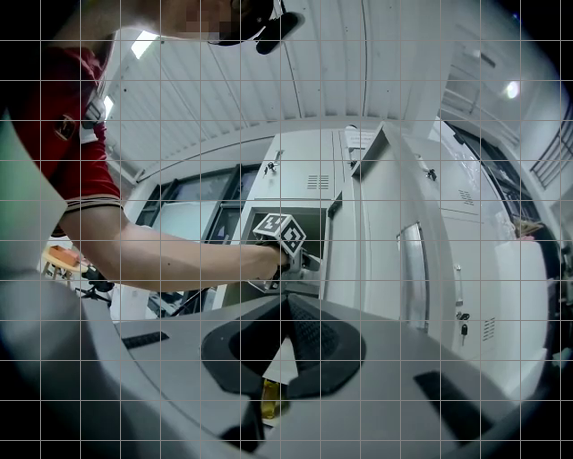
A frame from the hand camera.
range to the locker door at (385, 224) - 14.8 cm.
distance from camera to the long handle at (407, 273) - 9.3 cm.
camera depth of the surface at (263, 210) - 43.8 cm.
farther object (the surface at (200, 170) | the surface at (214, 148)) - The surface at (200, 170).
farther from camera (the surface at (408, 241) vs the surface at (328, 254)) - The surface at (328, 254).
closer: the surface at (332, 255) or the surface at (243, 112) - The surface at (332, 255).
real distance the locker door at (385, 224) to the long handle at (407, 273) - 7.2 cm.
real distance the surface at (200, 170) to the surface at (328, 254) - 262.0 cm.
